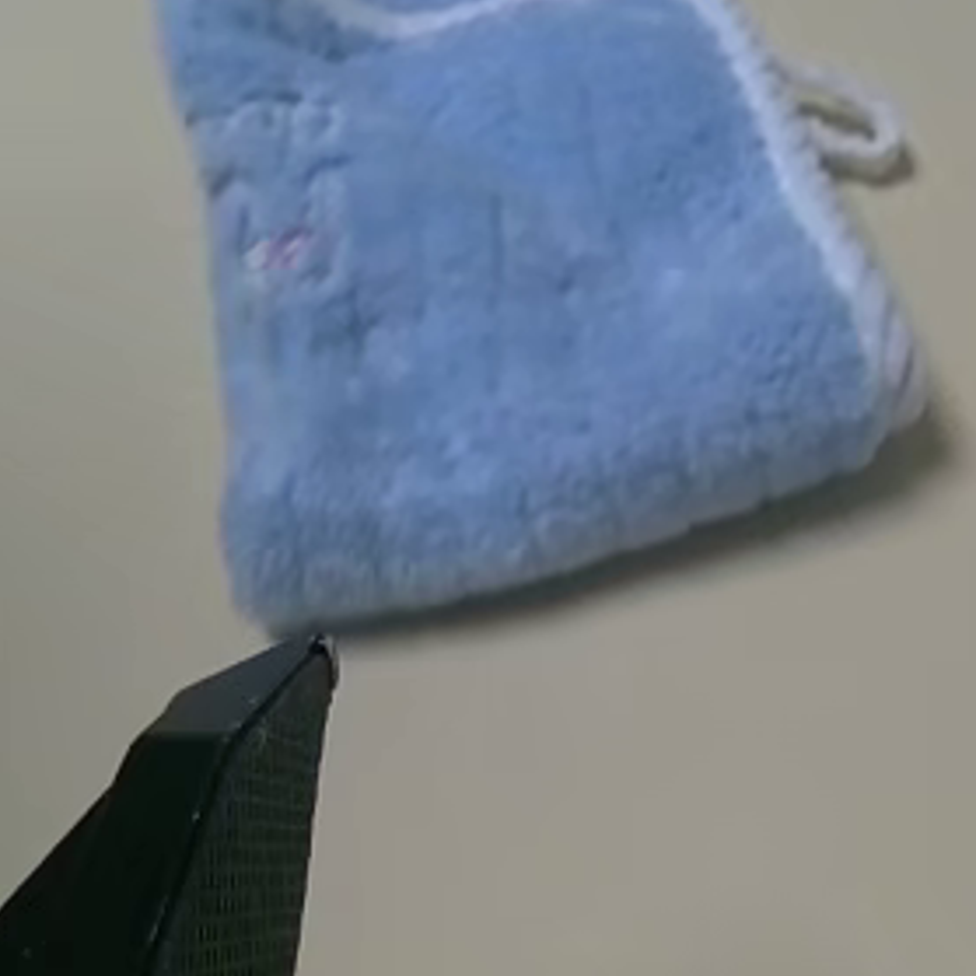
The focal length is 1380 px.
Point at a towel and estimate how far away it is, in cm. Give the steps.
Position in the image: (550, 299)
Edge pixels: (209, 201), (882, 115)
Size in the image = sqrt((882 - 209)**2 + (201 - 115)**2) = 678 px
Real size ~ 13.7 cm
Distance from the camera = focal length * real size / size in the image = 1380 * 13.7 / 678 = 27.9 cm
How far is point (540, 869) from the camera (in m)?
0.237
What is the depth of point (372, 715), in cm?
25.3
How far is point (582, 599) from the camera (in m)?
0.256
